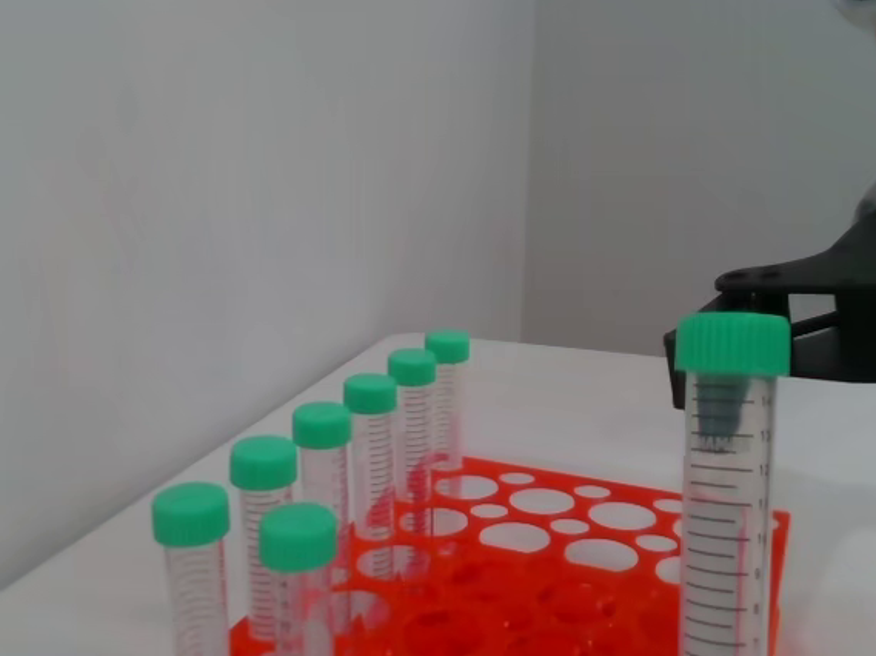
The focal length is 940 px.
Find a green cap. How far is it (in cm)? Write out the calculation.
Location: (190, 513)
Edges: (153, 515), (228, 515)
Span in pixels = 228 - 153 = 75 px
True span ≈ 2.0 cm
Distance = focal length × true span / span in pixels = 940 × 2.0 / 75 = 25.1 cm
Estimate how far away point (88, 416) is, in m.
0.488
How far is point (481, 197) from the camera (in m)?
1.013
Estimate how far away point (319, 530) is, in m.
0.255
